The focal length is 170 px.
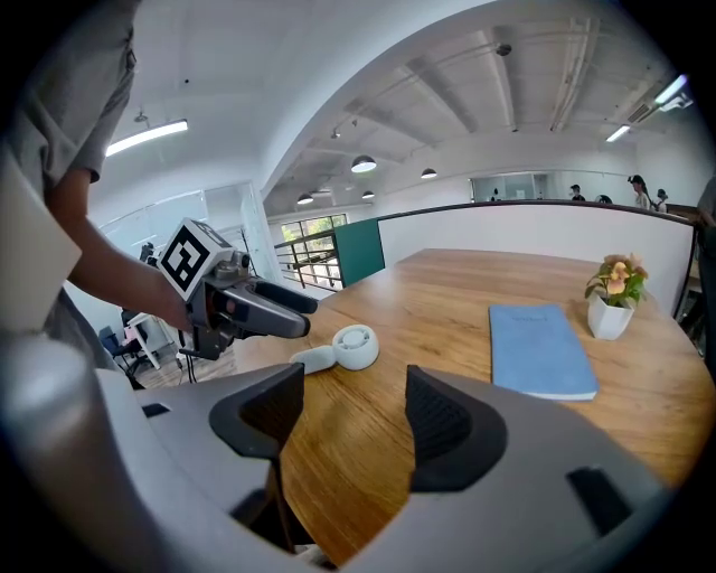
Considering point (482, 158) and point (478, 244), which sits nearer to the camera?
point (478, 244)

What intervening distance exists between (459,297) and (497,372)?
0.241 meters

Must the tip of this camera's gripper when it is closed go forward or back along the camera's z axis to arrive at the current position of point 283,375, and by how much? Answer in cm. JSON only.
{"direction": "back", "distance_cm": 2.0}

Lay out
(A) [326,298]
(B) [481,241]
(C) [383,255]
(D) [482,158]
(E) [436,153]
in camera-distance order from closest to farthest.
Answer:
(A) [326,298]
(B) [481,241]
(C) [383,255]
(D) [482,158]
(E) [436,153]

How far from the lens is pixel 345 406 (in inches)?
7.50

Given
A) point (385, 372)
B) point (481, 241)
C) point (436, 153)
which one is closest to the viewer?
point (385, 372)

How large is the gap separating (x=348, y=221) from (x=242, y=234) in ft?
11.477

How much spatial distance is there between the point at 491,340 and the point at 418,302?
0.194 m

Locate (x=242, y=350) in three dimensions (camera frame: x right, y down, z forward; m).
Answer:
(-0.275, 0.161, 0.333)

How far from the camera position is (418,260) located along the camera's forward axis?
29.81 inches

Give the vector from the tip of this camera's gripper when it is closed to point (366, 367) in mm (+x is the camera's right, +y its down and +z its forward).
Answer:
(17, 81, 142)

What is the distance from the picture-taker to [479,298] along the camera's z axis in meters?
0.361

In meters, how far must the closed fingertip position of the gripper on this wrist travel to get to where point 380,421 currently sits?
0.128

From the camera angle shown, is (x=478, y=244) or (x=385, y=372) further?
(x=478, y=244)

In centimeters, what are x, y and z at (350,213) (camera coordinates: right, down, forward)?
(-32.7, -248.7, 581.5)

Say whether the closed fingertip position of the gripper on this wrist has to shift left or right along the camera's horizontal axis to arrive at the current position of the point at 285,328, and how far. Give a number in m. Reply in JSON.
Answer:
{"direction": "left", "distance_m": 0.067}

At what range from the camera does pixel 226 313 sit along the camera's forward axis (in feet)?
0.503

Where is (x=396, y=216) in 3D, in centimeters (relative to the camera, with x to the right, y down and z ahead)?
(23.9, -42.9, 104.6)

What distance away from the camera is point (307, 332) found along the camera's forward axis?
6.63 inches

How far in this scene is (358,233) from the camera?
4.611 ft

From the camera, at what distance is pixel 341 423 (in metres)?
0.168

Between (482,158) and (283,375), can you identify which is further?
(482,158)

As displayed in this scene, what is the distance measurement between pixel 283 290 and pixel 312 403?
170mm

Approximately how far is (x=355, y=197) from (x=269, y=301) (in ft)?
20.963

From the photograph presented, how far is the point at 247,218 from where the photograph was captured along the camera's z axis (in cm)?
358.5

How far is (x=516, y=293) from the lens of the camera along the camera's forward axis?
0.334 m

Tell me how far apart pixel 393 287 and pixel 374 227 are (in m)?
0.826
